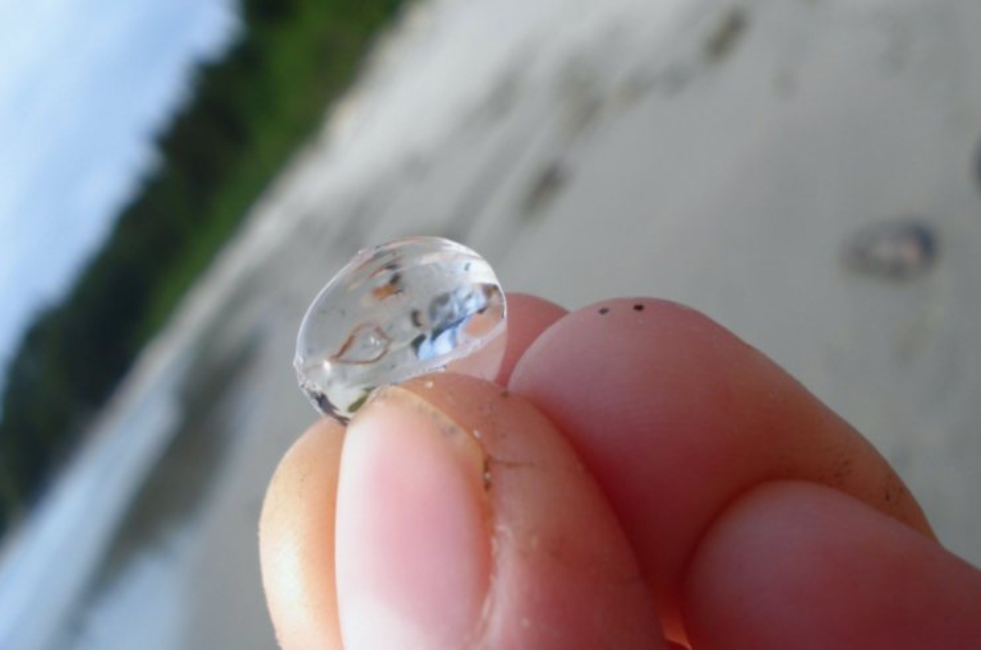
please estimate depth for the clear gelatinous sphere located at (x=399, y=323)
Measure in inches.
4.3
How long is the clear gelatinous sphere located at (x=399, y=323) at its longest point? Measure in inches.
0.6
